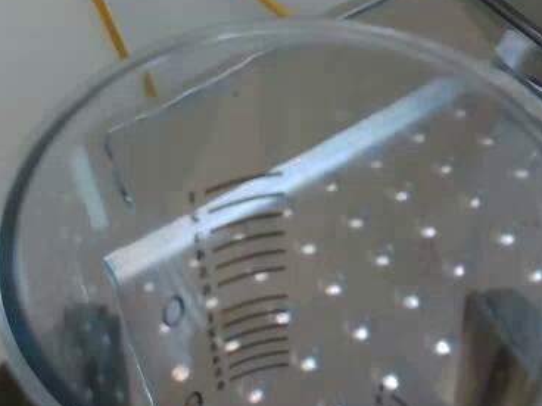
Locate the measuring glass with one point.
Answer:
(290, 262)

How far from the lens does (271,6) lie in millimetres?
1057

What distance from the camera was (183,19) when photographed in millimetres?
1015

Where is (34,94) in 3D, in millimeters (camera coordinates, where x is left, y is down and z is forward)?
(265, -122, 998)

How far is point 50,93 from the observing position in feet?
3.296

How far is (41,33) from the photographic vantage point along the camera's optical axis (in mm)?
958

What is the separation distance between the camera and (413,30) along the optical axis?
1.080ft

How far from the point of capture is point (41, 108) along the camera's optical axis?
1.011 m

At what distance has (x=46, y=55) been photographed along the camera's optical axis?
3.198 ft

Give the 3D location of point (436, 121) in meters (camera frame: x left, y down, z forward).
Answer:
(-0.024, -0.012, 0.131)

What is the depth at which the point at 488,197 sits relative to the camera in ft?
0.431
